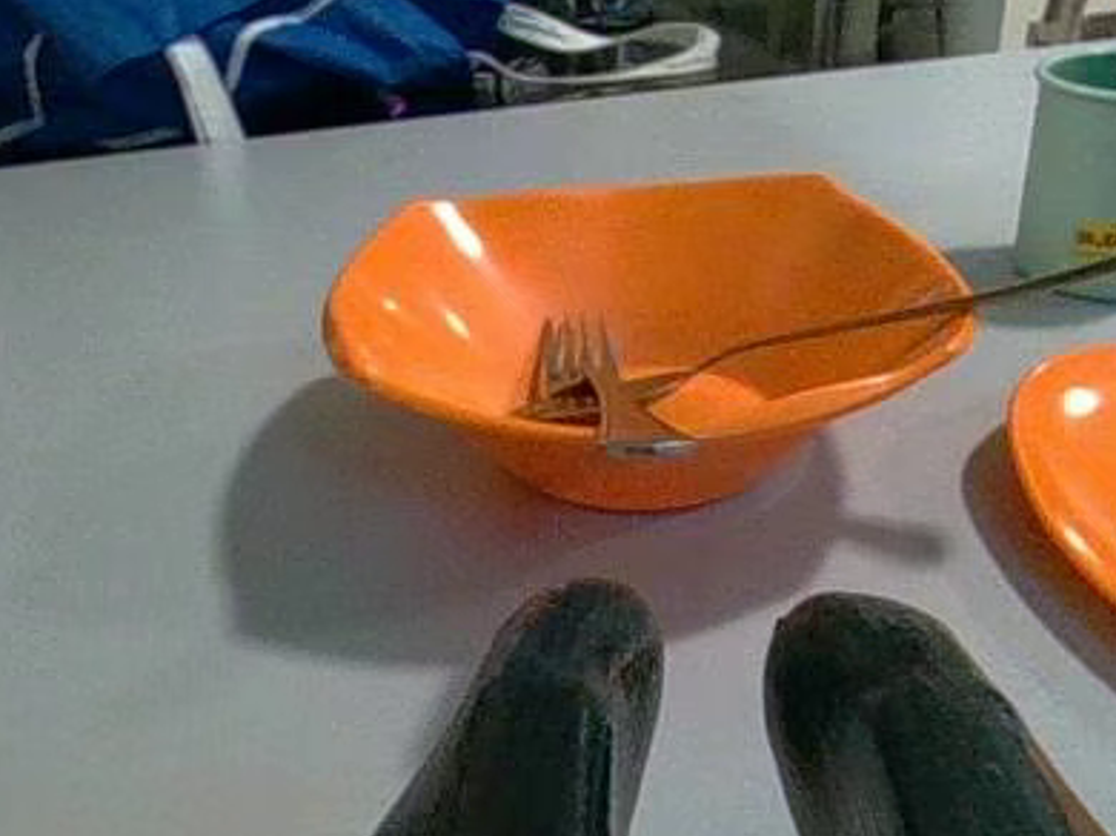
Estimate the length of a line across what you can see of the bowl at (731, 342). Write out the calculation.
Real span ≈ 16.5 cm
Edges: (334, 367), (974, 327)
Span in pixels = √((974 − 334)² + (367 − 327)²) = 641 px
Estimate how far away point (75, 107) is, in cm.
71.3
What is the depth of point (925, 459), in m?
0.36
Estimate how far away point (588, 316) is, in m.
0.41
